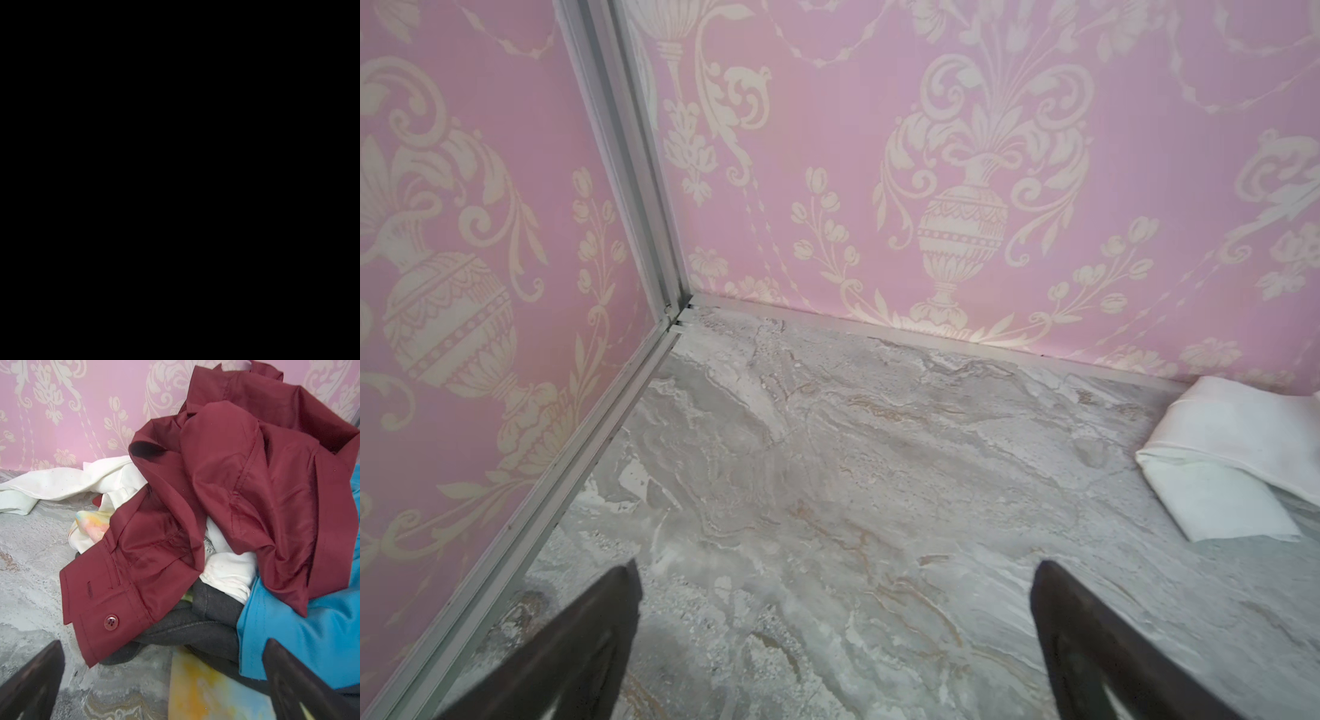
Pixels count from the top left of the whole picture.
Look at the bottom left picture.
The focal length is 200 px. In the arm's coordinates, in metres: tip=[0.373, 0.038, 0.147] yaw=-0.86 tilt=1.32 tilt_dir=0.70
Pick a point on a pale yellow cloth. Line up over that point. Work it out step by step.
Pale yellow cloth: pixel (208, 690)
Going straight down, the gripper lands at: (154, 713)
Gap right in the image ≈ 0.045 m
Gap up in the image ≈ 0.008 m
Image right, in the arm's axes = (cos(yaw), sin(yaw)) = (cos(-0.86), sin(-0.86)) = (0.652, -0.758)
Image up, in the arm's axes = (-sin(yaw), cos(yaw)) = (0.758, 0.652)
Move = gap right × image right + gap up × image up = 0.045 × (0.652, -0.758) + 0.008 × (0.758, 0.652) = (0.035, -0.029) m
New position = tip + move = (0.373, 0.038) + (0.035, -0.029) = (0.408, 0.009) m
Distance to move = √(0.035² + (-0.029)²) = 0.045 m
Already lined up (within 0.02 m)? 0.045 ≥ 0.02, so no
